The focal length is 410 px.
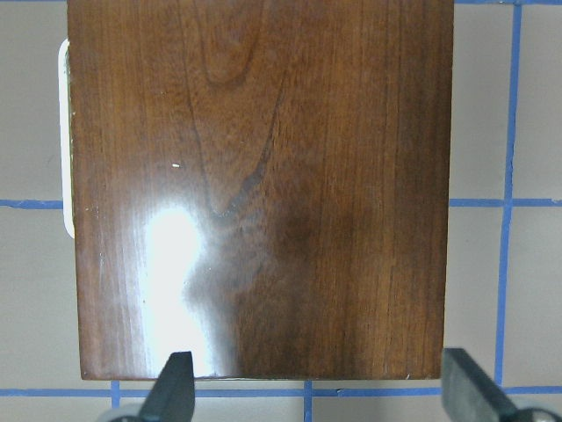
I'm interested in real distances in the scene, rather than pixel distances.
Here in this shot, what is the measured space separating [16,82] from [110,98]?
0.976 ft

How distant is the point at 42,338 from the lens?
503 millimetres

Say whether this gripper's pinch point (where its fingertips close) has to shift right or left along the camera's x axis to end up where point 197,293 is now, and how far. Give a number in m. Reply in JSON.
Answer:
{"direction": "left", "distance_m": 0.073}

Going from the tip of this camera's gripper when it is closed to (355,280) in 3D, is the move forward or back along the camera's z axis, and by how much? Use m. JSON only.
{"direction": "forward", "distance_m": 0.125}

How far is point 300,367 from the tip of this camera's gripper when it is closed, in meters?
0.14

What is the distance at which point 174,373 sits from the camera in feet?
0.42

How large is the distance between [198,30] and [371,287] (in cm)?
21.0

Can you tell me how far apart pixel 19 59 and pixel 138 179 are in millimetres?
331

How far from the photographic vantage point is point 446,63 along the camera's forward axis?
0.28 metres

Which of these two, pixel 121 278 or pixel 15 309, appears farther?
pixel 15 309

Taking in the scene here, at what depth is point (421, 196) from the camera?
0.28 meters

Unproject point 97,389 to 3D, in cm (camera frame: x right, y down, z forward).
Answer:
(-23.3, 22.1, 50.9)

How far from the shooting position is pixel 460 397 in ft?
0.43

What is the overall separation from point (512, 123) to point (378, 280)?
1.087 ft

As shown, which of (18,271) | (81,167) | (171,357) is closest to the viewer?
(171,357)

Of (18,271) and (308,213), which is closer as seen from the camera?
(308,213)

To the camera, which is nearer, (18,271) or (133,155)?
(133,155)

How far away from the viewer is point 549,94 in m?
0.49

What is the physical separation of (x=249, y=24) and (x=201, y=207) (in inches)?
4.99

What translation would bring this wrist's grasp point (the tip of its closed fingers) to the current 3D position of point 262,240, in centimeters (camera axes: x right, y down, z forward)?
(-2.7, -3.8, 12.2)

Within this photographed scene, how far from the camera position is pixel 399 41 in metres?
0.27

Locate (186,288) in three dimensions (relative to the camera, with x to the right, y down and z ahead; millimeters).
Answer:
(-68, 53, 284)

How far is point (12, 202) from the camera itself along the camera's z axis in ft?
1.61

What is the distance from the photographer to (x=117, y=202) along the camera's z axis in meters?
0.28

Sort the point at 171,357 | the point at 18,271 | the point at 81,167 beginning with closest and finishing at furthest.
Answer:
the point at 171,357 → the point at 81,167 → the point at 18,271

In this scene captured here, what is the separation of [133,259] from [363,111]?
0.19 m

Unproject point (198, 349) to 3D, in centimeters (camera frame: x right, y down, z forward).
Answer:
(-6.0, 9.7, 28.8)
